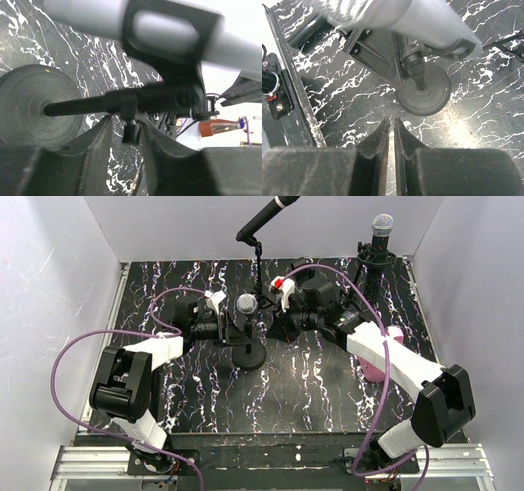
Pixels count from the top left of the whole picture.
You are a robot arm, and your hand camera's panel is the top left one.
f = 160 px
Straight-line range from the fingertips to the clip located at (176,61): 8 centimetres.
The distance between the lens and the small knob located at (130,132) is 11 centimetres.
